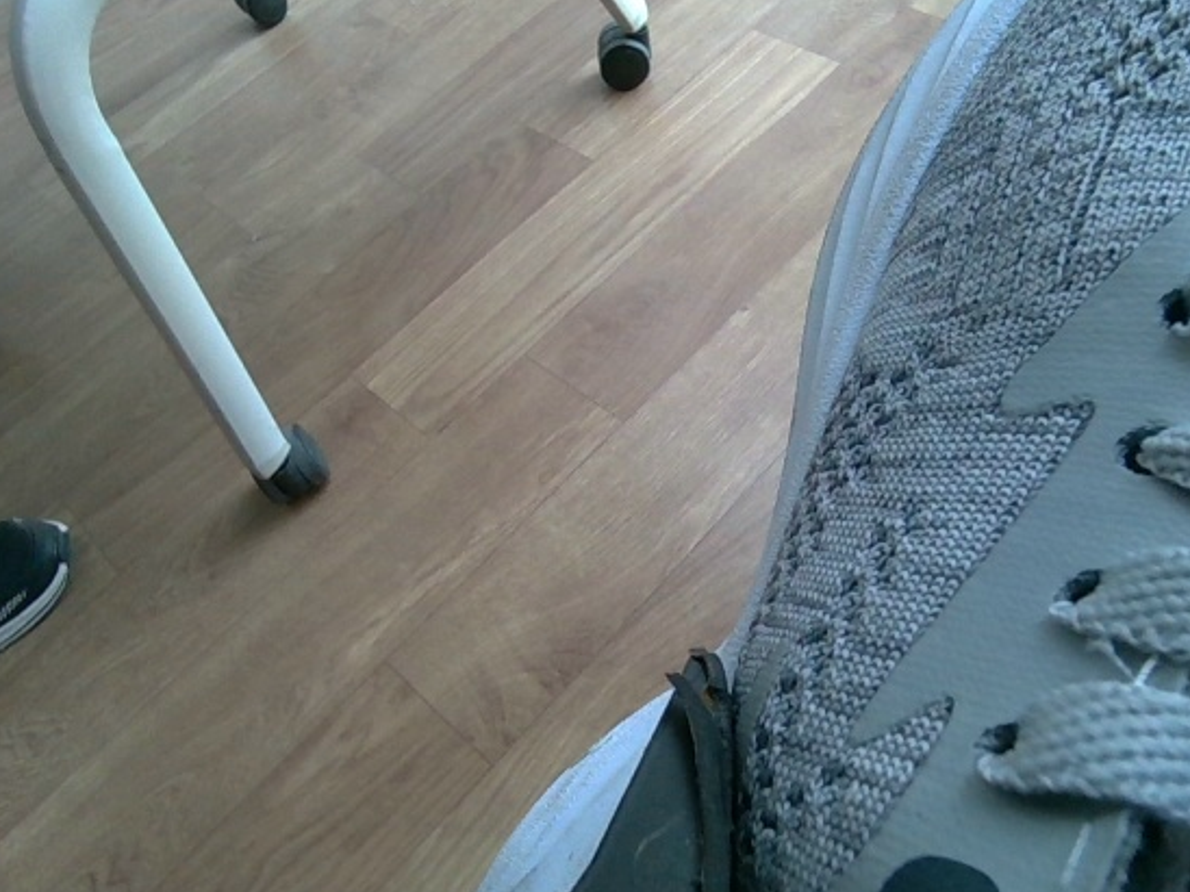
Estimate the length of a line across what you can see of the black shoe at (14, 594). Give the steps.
True size: about 9.5 cm
Endpoints: (14, 519), (14, 643)
Size in the image = 643 - 519 = 124 px
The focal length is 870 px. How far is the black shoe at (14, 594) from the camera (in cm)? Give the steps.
Distance from the camera = focal length * true size / size in the image = 870 * 9.5 / 124 = 66.7 cm
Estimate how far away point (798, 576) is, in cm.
8.5
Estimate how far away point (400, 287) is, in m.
0.79
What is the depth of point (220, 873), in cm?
55.9
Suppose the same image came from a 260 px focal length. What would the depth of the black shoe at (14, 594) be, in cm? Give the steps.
Distance from the camera = focal length * true size / size in the image = 260 * 9.5 / 124 = 19.9 cm
